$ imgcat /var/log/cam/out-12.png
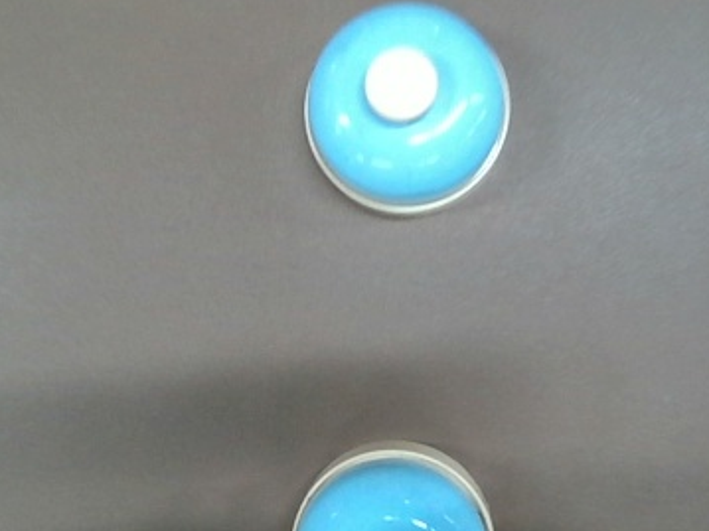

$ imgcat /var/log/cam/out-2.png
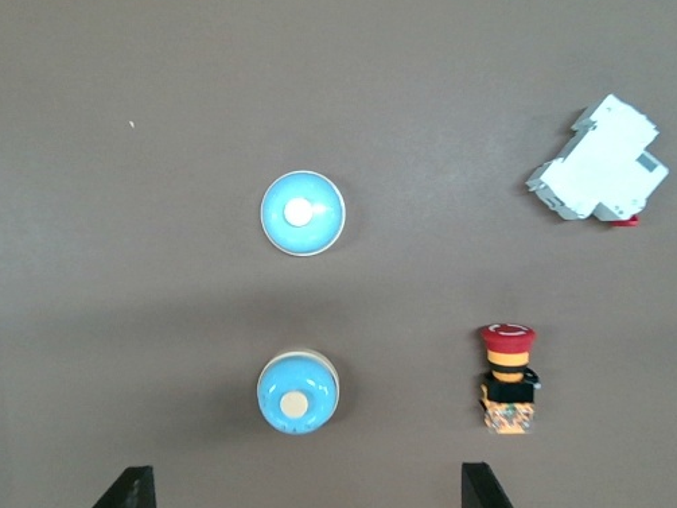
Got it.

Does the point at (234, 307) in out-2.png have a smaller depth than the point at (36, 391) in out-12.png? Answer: No.
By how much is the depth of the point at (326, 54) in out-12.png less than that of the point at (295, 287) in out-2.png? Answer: 7.2 inches.
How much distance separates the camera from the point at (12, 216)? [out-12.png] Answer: 10.3 inches.
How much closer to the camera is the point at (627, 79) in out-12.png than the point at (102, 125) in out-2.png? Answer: 6.7 inches.
